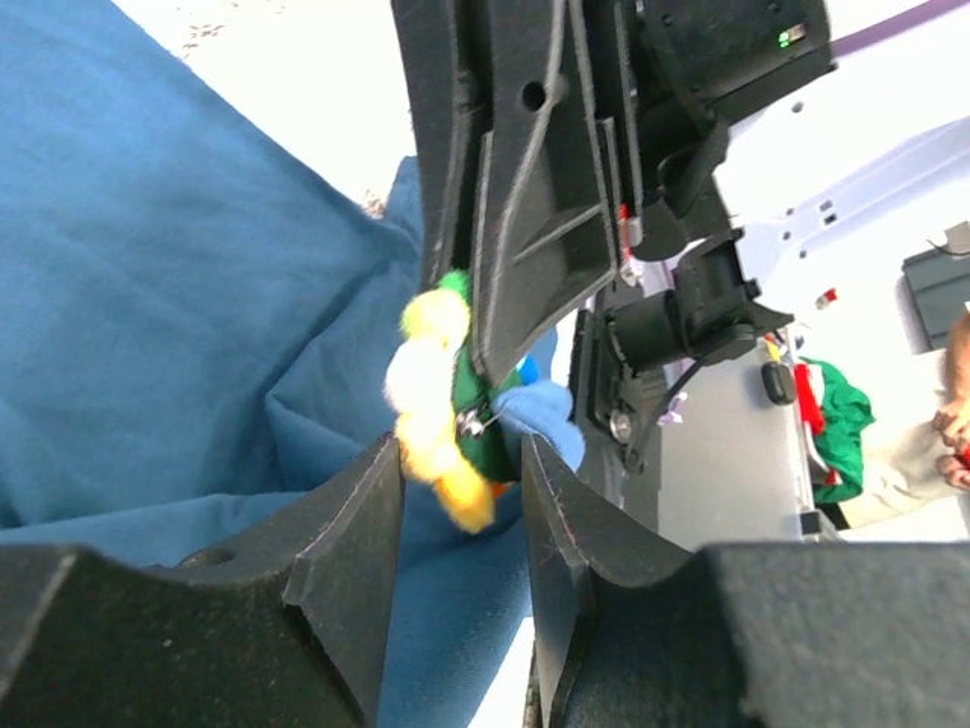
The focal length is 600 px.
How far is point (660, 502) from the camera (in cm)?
52.5
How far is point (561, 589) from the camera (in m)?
0.07
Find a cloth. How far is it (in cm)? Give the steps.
Position in the image: (846, 410)
Edge pixels: (839, 370), (846, 499)
Span in the image = √((846 - 839)² + (499 - 370)²) = 129 px
True span ≈ 24.8 cm
Distance = focal length · true span / span in the image = 600 · 24.8 / 129 = 115.3 cm
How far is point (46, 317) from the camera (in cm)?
21.1
